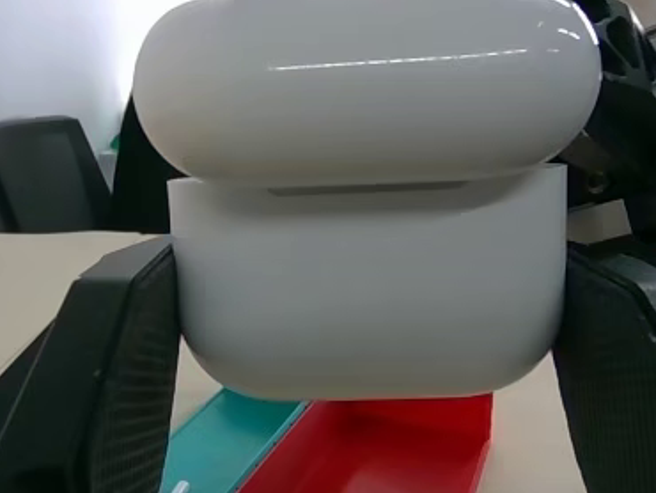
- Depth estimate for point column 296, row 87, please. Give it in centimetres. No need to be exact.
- Around 7 centimetres
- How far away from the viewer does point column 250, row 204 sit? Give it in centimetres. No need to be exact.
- Around 9 centimetres
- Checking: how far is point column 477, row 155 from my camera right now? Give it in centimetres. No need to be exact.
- Around 8 centimetres
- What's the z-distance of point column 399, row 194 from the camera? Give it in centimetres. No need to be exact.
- Around 8 centimetres
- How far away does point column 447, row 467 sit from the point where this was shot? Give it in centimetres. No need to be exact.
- Around 35 centimetres
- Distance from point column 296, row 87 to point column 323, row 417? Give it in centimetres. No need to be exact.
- Around 31 centimetres
